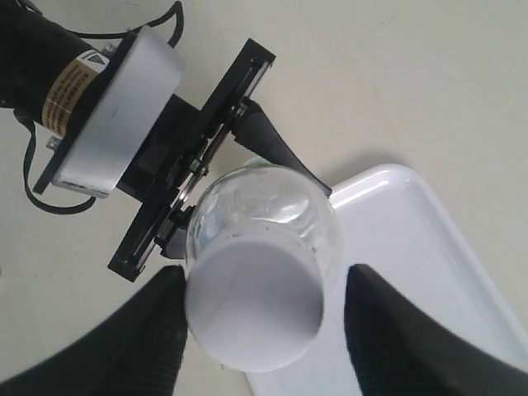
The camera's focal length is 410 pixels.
The left/right displacement of the bottle cap relative to the tool tip is 0.4 centimetres to the left.
